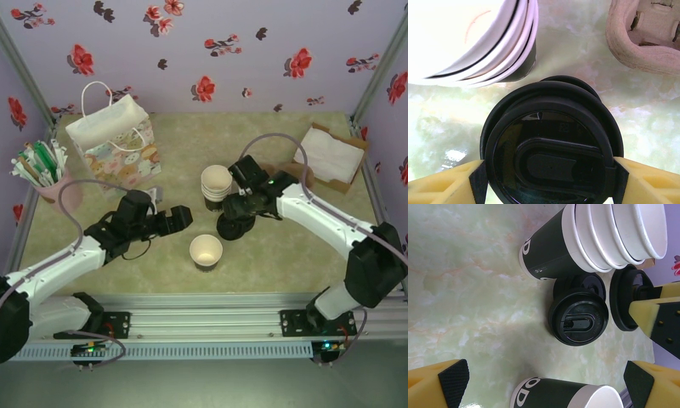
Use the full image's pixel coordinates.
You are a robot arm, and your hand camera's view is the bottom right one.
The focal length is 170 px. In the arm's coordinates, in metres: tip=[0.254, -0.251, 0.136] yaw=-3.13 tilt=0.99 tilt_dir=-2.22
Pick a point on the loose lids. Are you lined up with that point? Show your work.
Loose lids: at (577, 322)
Going straight down, the gripper lands at: (471, 348)
Offset right in the image ≈ 0.123 m
Offset up in the image ≈ 0.036 m
Image right, in the arm's axes = (cos(yaw), sin(yaw)) = (cos(-3.13), sin(-3.13)) = (-1.000, -0.012)
Image up, in the arm's axes = (-sin(yaw), cos(yaw)) = (0.012, -1.000)
Move = offset right * image right + offset up * image up = 0.123 * (-1.000, -0.012) + 0.036 * (0.012, -1.000) = (-0.123, -0.037) m
New position = tip + move = (0.254, -0.251) + (-0.123, -0.037) = (0.131, -0.288) m
Distance to move = sqrt((-0.123)^2 + (-0.037)^2) = 0.128 m
Lined up (within 0.02 m)? 0.128 >= 0.02, so no
